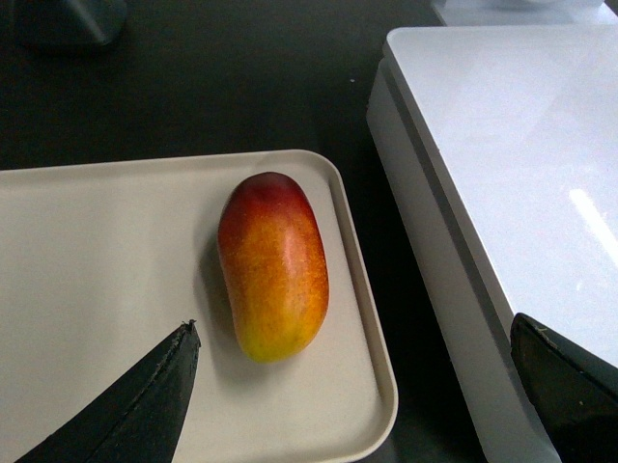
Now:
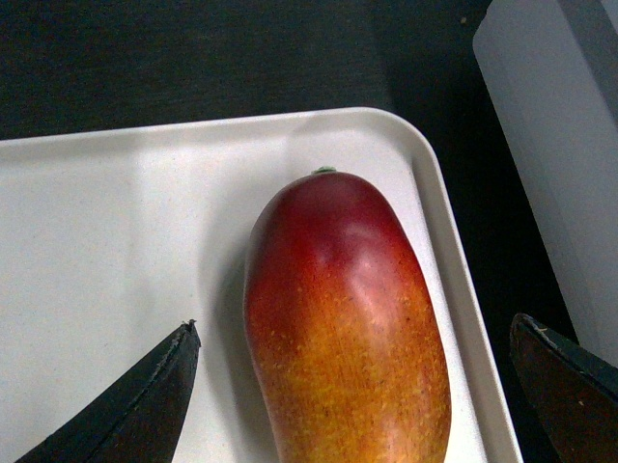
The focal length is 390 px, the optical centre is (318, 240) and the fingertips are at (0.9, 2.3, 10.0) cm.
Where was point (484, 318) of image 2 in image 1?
[365, 262]
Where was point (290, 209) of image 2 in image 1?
[244, 186]
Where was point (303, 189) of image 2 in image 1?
[253, 177]
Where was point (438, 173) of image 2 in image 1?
[341, 185]
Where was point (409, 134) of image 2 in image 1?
[326, 165]
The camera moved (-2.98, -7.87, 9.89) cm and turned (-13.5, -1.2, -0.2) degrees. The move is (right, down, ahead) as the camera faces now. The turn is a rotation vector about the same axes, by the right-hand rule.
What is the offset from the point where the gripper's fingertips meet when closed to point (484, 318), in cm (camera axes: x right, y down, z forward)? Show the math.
Match in image 1: (365, 262)
Lens distortion: small
Corrected for the turn = (365, 262) rotated by (13.5, 1.2, 0.2) degrees = (374, 169)
Parallax in y = 169 - 318 = -149 px
Pixels from centre = 169 - 240 = -71 px
Depth = (focal length × move down - pixels from centre × move ahead) / parallax = (390 × (-7.87) - (-71) × 9.89) / (-149) = (-3069.3 - (-702.19)) / (-149) = -2367.11 / (-149) = 15.9 cm
Right of the camera = (x - centre x) × depth / focal length = (484 - 318) × 15.9 / 390 = 6.8 cm
Down from the camera = (y - centre y) × depth / focal length = (318 - 240) × 15.9 / 390 = 3.2 cm
Offset = (right, down, depth) - fingertips = (6.8, 3.2, 15.9) - (0.9, 2.3, 10.0) = (5.9, 0.9, 5.9) cm
Between the fingers? no
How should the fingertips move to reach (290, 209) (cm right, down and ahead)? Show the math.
Match in image 1: (244, 186)
Lens distortion: small
Corrected for the turn = (244, 186) rotated by (13.5, 1.2, 0.2) degrees = (248, 87)
Parallax in y = 87 - 209 = -122 px
Pixels from centre = 87 - 240 = -153 px
Depth = (focal length × move down - pixels from centre × move ahead) / parallax = (390 × (-7.87) - (-153) × 9.89) / (-122) = (-3069.3 - (-1513.17)) / (-122) = -1556.13 / (-122) = 12.8 cm
Right of the camera = (x - centre x) × depth / focal length = (290 - 318) × 12.8 / 390 = -0.9 cm
Down from the camera = (y - centre y) × depth / focal length = (209 - 240) × 12.8 / 390 = -1.0 cm
Offset = (right, down, depth) - fingertips = (-0.9, -1.0, 12.8) - (0.9, 2.3, 10.0) = (-1.8, -3.3, 2.8) cm
Between the fingers? no
